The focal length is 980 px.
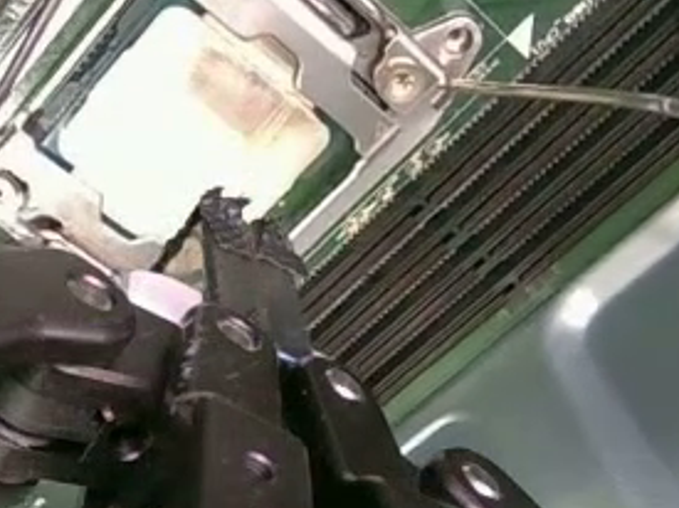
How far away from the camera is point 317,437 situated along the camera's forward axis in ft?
0.373

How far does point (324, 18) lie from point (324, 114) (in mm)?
19

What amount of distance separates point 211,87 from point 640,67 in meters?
0.085

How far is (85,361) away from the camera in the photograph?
0.104 m

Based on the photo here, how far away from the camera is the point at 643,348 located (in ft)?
0.710

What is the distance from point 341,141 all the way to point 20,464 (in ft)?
0.378

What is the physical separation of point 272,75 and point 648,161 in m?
0.083

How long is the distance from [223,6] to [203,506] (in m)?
0.122

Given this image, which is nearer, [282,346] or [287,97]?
[282,346]

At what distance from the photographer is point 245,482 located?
0.087m

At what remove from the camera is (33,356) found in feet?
0.321

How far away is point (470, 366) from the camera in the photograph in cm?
24.1

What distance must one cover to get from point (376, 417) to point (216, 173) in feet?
0.284

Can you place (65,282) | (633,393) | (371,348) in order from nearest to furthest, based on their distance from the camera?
1. (65,282)
2. (633,393)
3. (371,348)

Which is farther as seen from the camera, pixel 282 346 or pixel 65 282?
pixel 282 346

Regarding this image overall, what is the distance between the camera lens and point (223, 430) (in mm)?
93

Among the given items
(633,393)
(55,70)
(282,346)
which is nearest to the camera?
(282,346)

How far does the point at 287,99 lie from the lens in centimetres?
19.4

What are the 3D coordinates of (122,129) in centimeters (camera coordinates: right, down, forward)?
(-4.2, -2.4, 19.0)

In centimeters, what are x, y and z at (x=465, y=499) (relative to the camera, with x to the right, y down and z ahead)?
(1.4, 2.9, 11.7)

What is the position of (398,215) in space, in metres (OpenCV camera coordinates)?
(0.012, -0.008, 0.218)

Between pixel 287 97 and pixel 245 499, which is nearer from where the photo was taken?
pixel 245 499

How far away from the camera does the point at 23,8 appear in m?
0.181
